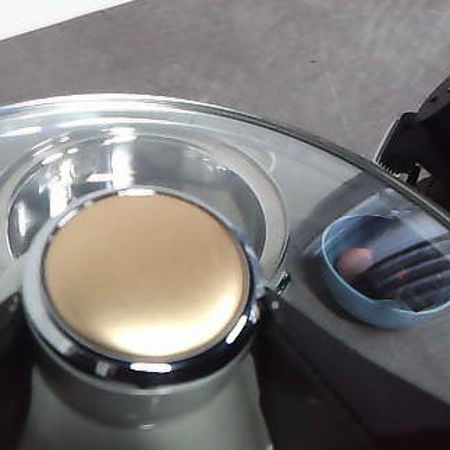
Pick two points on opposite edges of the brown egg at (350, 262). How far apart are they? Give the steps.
True size ≈ 3.2 cm
Edges: (338, 272), (368, 250)
Size in pixels = √((368 - 338)² + (272 - 250)²) = 37 px
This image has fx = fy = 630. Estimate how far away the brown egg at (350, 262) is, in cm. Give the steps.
Distance from the camera = focal length × true size / size in pixels = 630 × 3.2 / 37 = 54.5 cm
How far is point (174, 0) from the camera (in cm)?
100.2
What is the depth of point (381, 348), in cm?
55.0
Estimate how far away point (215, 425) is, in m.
0.11
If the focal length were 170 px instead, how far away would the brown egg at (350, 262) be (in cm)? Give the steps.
Distance from the camera = focal length × true size / size in pixels = 170 × 3.2 / 37 = 14.7 cm
